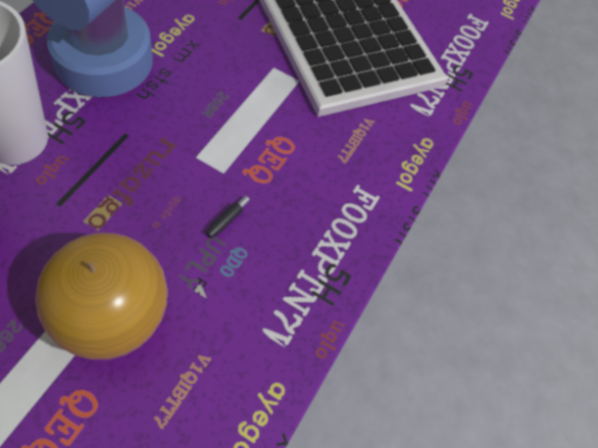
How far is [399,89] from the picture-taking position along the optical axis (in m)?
0.55

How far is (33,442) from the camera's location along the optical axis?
0.38m

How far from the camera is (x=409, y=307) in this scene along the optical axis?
4.352ft

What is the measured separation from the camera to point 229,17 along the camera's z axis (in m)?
0.58

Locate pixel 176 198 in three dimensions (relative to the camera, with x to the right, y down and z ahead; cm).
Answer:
(-9.7, -2.0, 47.7)

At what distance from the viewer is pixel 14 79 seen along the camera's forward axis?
39.8 centimetres

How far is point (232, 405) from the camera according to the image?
0.41m

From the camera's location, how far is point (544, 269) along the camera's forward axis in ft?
4.65

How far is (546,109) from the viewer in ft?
5.47

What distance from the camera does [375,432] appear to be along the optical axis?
1.19 m
